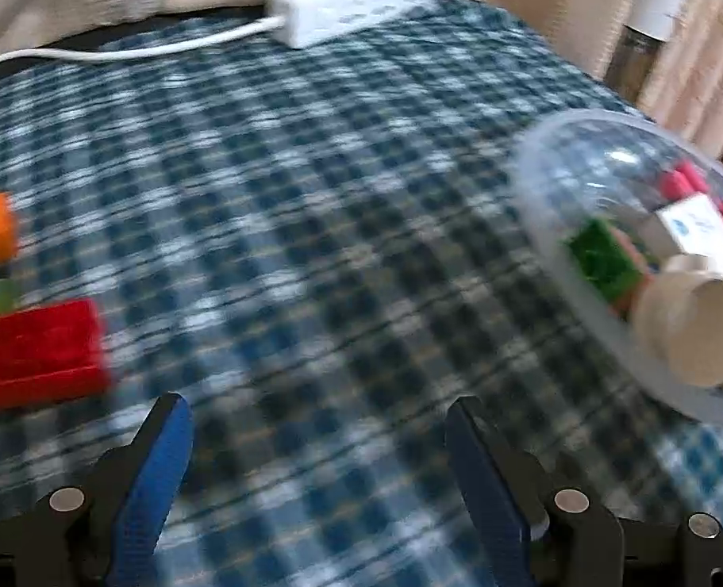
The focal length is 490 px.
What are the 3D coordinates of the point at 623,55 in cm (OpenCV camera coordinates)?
(37.8, -32.6, 55.9)

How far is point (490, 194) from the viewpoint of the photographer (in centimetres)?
25.8

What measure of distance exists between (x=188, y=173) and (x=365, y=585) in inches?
8.38

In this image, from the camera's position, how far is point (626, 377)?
201mm

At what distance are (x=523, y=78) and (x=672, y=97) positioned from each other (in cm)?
91.4

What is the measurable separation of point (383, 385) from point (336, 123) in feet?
0.568

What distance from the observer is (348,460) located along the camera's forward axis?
0.543ft

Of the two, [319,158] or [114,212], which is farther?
[319,158]

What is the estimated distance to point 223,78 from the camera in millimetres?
309

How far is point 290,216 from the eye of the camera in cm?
23.3

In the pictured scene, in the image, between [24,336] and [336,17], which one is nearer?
[24,336]

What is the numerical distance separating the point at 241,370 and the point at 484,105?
0.253 meters

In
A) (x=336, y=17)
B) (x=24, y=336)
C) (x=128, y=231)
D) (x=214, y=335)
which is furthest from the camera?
(x=336, y=17)

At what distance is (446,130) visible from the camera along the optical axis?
0.293 meters

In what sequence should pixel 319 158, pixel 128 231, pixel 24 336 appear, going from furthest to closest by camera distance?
pixel 319 158 > pixel 128 231 > pixel 24 336

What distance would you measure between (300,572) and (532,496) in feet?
0.309

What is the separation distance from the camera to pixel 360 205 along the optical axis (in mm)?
243

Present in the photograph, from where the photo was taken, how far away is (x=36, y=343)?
0.150 meters

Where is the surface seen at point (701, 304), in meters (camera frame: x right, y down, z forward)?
(0.150, 0.006, 0.177)

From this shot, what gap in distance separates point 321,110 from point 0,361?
0.764ft

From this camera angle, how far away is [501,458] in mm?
92

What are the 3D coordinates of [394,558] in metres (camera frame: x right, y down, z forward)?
(0.013, 0.088, 0.146)

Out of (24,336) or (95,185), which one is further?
(95,185)
